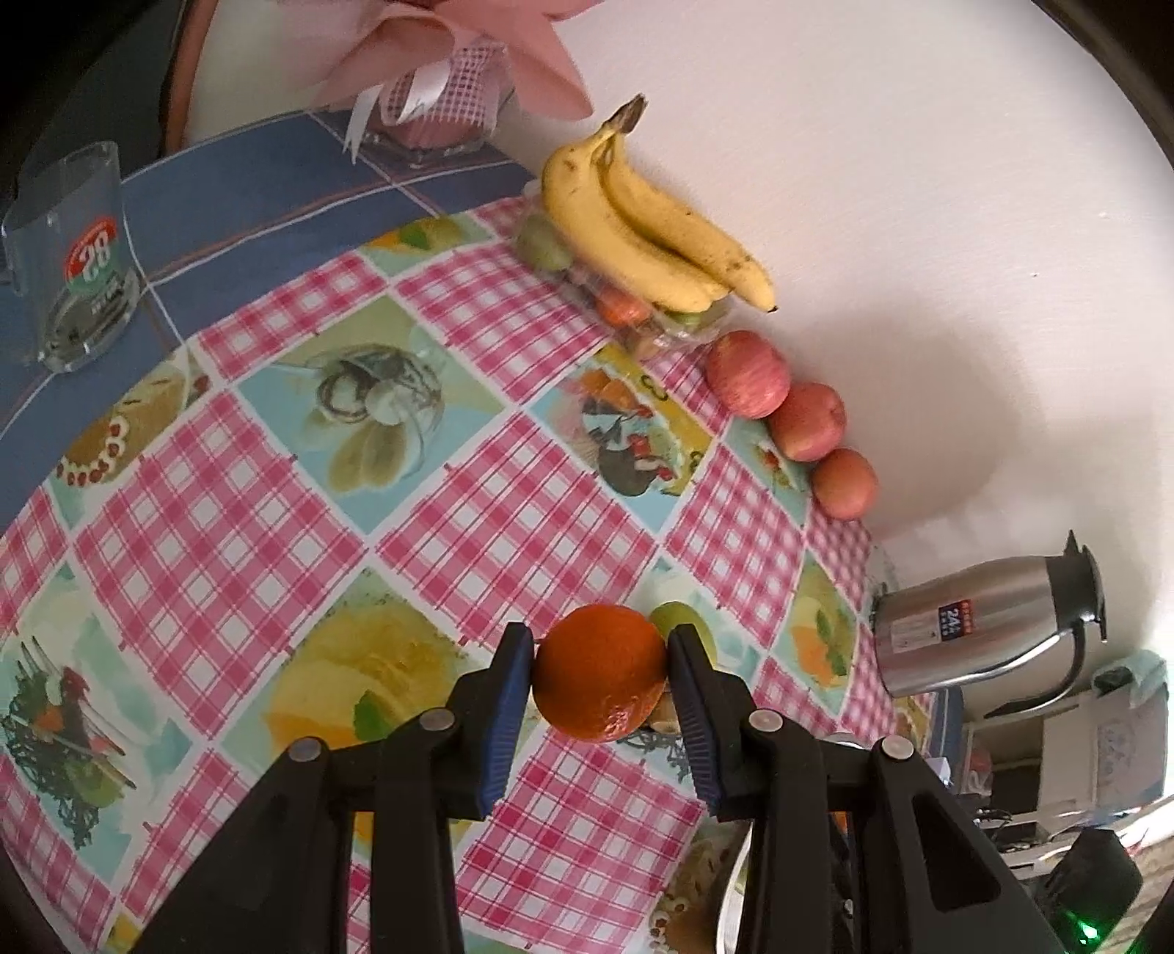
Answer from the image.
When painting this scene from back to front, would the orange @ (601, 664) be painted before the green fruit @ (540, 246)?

no

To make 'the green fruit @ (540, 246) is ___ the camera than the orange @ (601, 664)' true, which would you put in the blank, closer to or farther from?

farther from

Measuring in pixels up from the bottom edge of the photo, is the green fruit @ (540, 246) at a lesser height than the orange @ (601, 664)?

no

